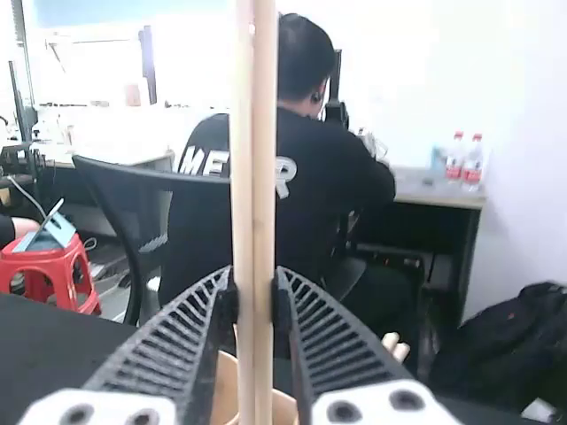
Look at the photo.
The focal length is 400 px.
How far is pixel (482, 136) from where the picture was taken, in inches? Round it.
59 inches.
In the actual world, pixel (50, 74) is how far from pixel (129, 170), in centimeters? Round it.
204 centimeters.
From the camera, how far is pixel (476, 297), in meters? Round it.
1.61 meters.
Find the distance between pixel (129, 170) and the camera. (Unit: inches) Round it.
29 inches.
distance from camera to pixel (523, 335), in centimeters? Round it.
116 centimeters.
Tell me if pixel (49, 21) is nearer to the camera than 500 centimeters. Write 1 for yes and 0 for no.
1
